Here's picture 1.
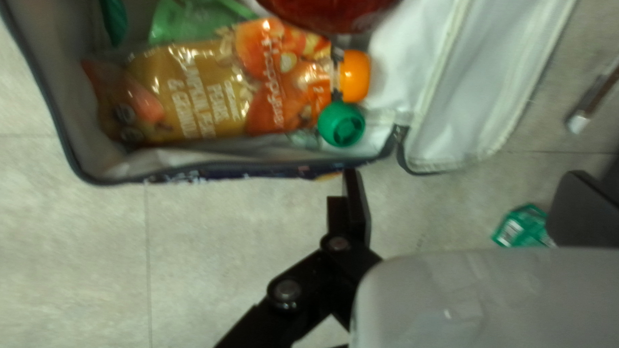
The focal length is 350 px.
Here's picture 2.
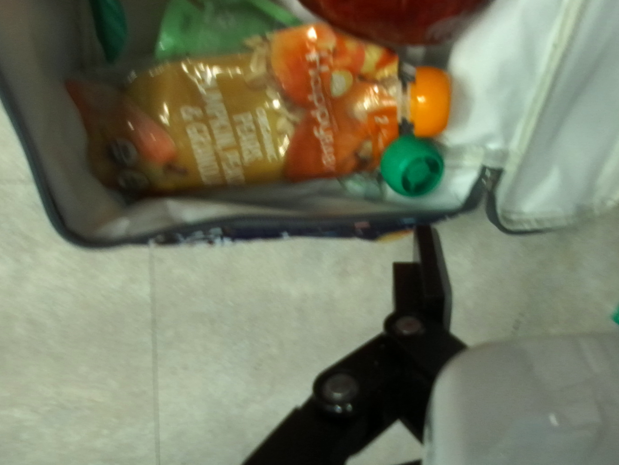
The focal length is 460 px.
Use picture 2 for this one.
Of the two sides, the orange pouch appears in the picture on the left.
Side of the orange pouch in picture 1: left.
